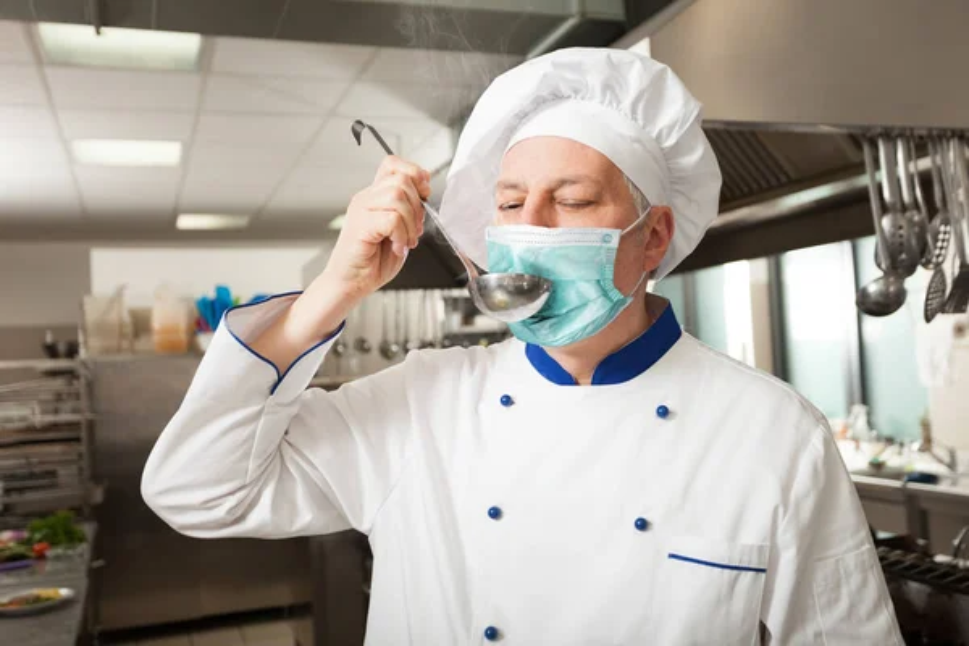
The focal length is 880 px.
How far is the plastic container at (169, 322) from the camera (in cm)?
499.6
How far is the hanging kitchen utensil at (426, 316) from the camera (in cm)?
460.5
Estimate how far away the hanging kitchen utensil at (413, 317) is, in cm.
460.9
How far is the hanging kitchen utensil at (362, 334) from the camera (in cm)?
481.2
